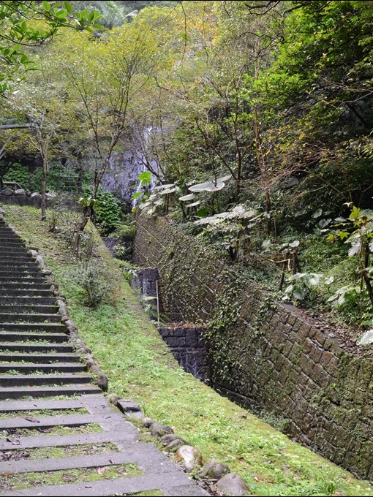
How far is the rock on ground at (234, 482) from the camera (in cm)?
318.0
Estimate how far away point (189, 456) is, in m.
3.625
